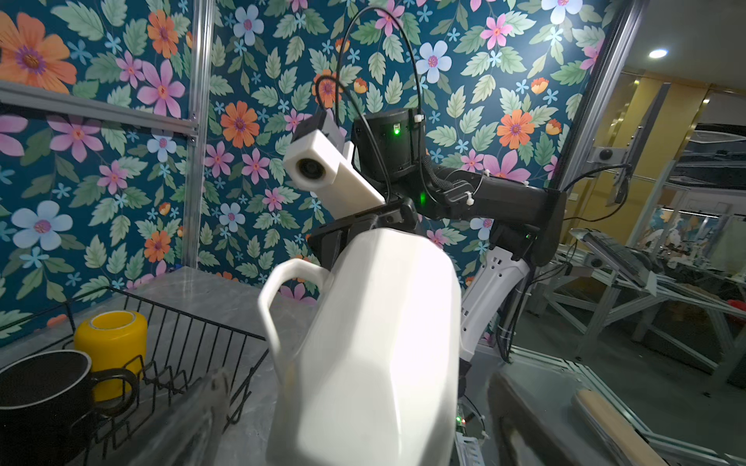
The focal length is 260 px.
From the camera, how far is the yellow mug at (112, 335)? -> From where the picture was taken, the yellow mug at (112, 335) is about 363 mm away.
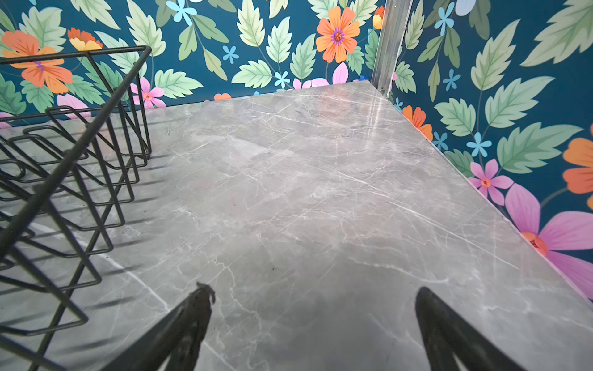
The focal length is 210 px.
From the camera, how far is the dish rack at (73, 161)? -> From where the picture was taken, the dish rack at (73, 161) is about 111 mm away.
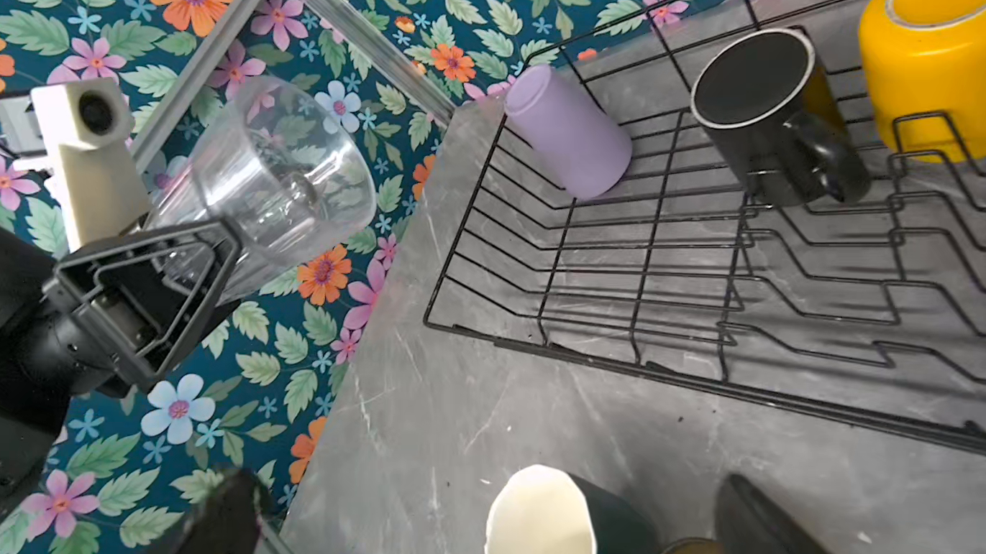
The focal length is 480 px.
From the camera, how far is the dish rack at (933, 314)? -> From where the picture was taken, the dish rack at (933, 314) is about 303 mm away.
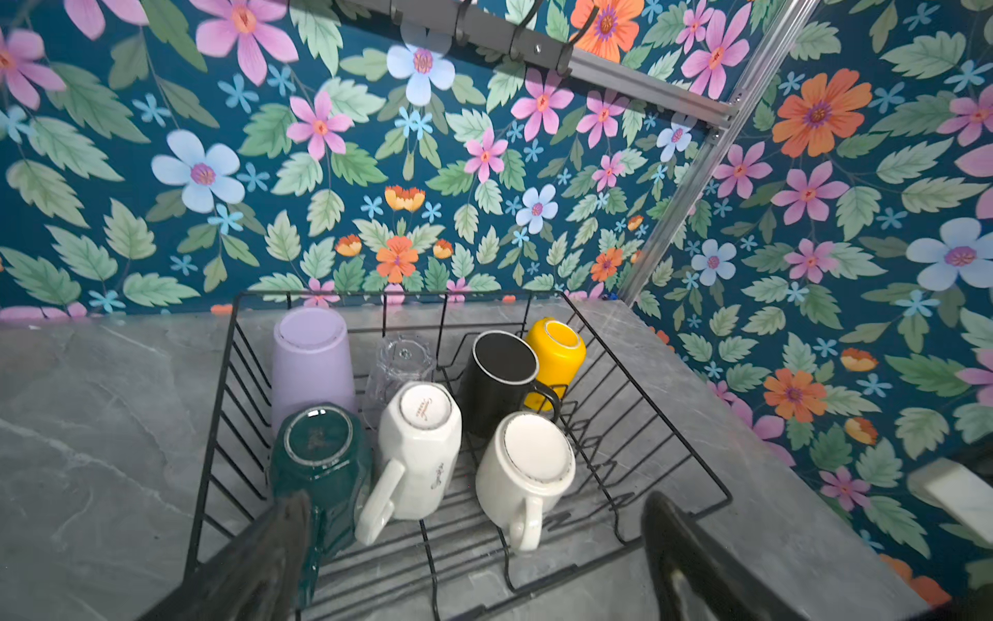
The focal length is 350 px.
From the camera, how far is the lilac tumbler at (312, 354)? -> From where the picture was taken, the lilac tumbler at (312, 354) is about 296 mm away.
